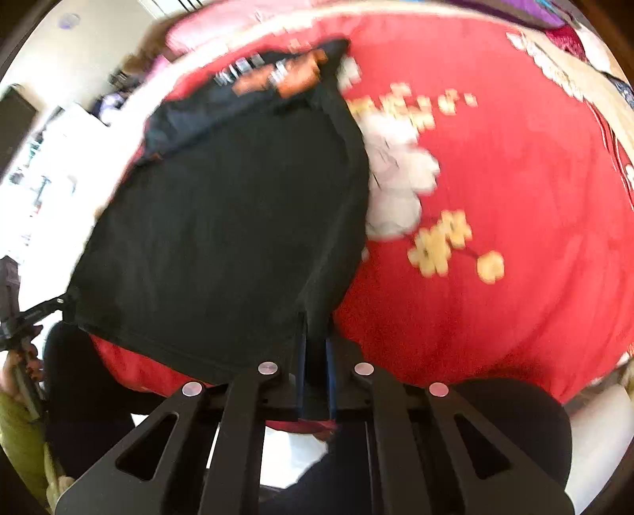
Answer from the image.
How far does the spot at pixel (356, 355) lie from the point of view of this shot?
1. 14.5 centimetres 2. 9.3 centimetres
2
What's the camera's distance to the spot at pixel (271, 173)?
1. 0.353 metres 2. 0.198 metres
2
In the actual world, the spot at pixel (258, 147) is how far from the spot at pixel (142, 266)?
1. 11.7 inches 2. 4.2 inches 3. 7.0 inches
3
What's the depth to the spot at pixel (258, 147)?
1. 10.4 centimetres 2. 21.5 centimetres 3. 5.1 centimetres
2
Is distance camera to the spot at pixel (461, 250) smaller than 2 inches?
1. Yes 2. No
2
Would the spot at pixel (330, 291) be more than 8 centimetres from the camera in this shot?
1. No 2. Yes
2
